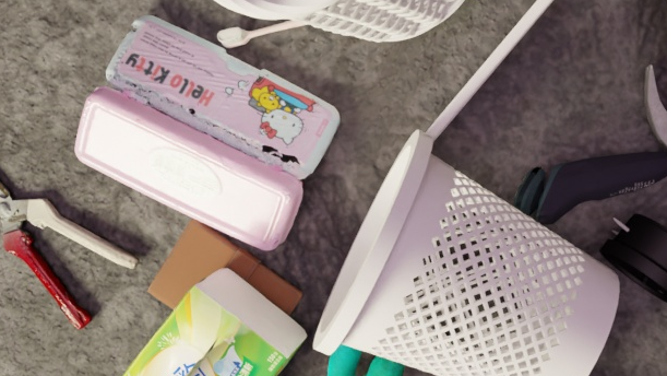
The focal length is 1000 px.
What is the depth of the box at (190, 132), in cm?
87.0
